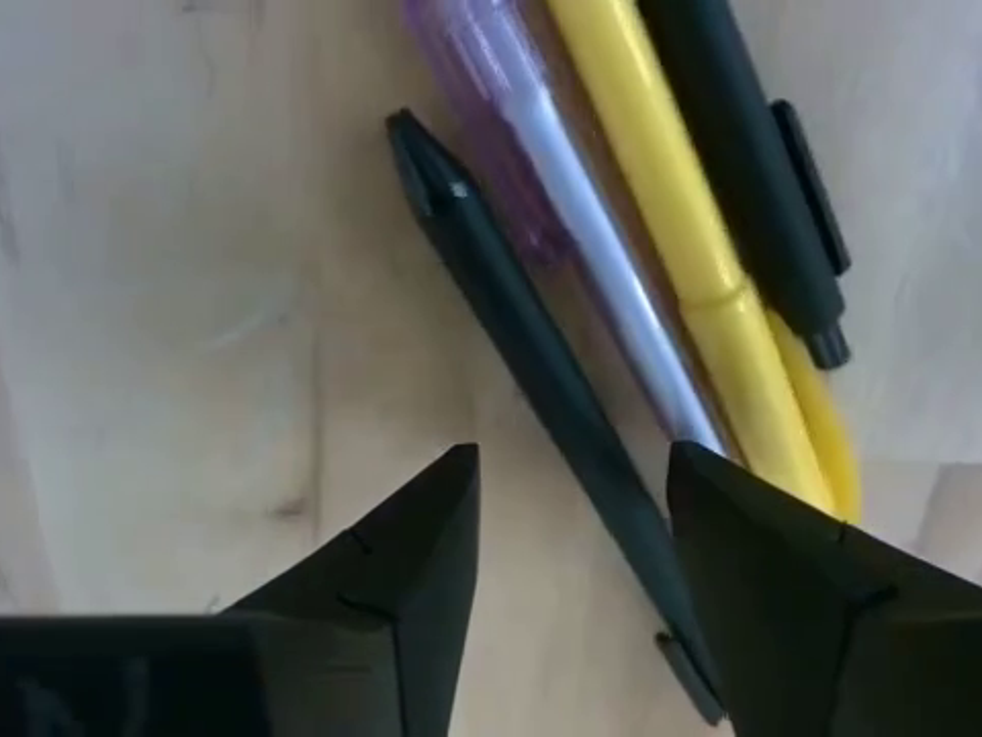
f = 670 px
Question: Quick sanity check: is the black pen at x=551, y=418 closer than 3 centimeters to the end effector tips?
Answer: yes

